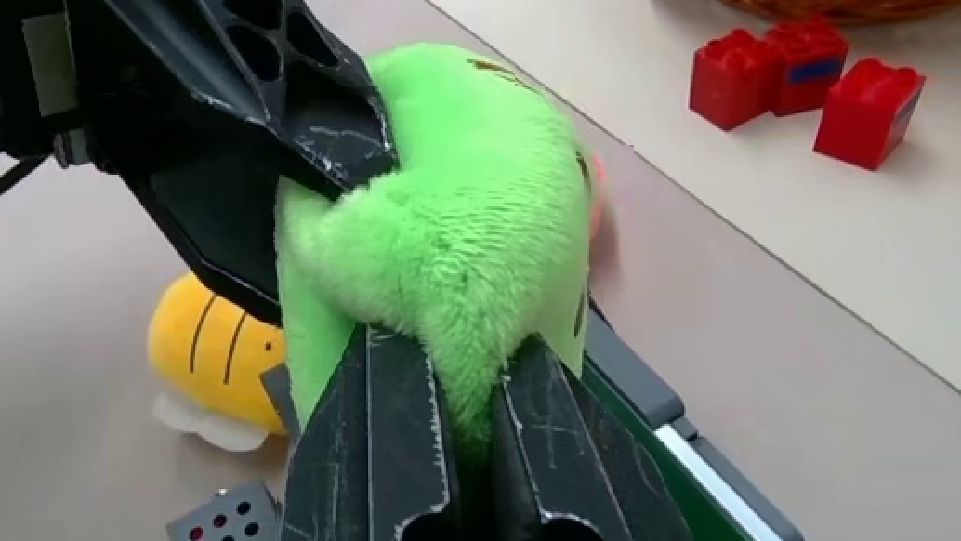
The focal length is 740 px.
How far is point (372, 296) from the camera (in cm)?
8.6
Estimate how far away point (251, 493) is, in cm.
26.9
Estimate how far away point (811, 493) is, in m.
0.26
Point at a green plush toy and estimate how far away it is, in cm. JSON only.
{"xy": [460, 251], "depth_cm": 8.2}
